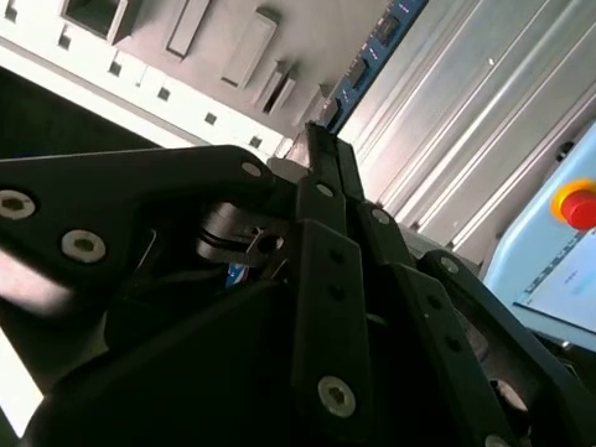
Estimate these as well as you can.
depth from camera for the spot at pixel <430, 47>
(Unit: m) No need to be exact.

0.35 metres

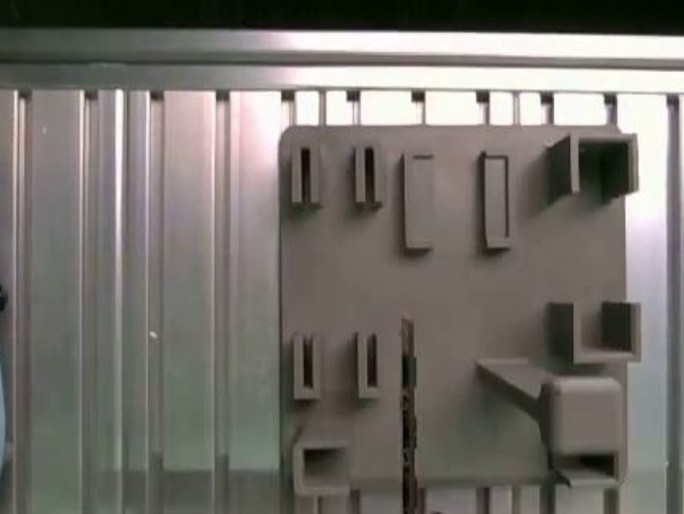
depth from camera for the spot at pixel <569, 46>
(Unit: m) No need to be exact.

0.39 metres

